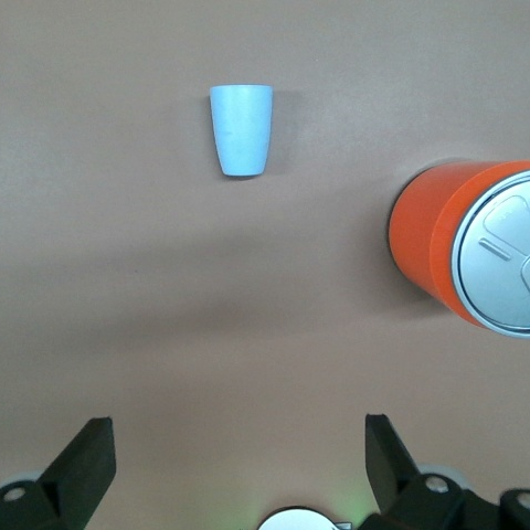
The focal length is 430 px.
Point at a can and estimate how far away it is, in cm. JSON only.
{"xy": [510, 242], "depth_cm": 39.1}
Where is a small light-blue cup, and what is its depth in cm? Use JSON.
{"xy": [240, 105], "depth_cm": 50.0}
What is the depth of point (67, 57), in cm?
54.6
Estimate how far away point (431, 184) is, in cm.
49.7
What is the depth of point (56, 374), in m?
0.647
